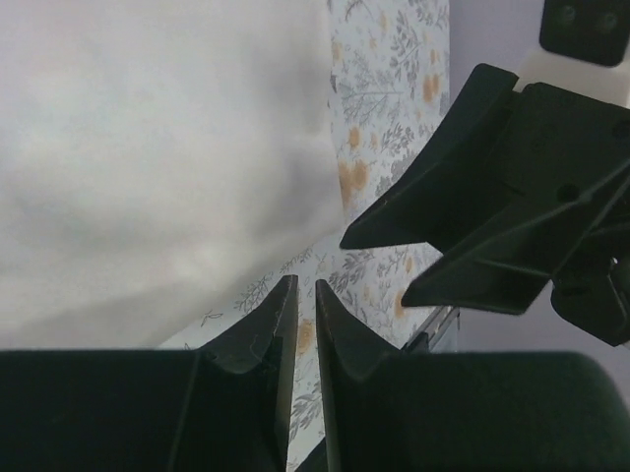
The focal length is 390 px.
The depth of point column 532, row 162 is 18.7 cm.
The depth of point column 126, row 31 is 16.3 cm.
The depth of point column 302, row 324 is 32.9 cm.
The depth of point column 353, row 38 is 36.8 cm.
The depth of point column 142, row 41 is 16.8 cm.
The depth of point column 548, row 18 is 18.5 cm.
